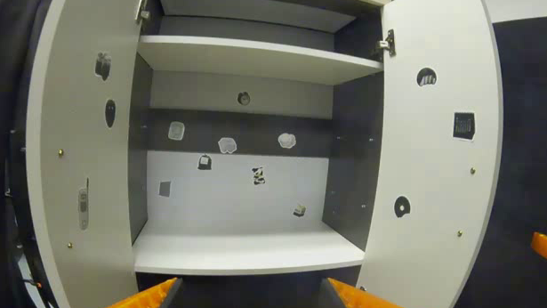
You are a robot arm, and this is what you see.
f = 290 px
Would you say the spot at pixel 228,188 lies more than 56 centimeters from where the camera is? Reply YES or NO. YES
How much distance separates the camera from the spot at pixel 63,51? approx. 17.1 centimeters
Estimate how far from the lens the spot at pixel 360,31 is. approx. 58.4 centimeters
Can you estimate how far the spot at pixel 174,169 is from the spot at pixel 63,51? approx. 52.8 centimeters
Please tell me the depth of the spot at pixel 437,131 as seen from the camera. approx. 36.8 centimeters
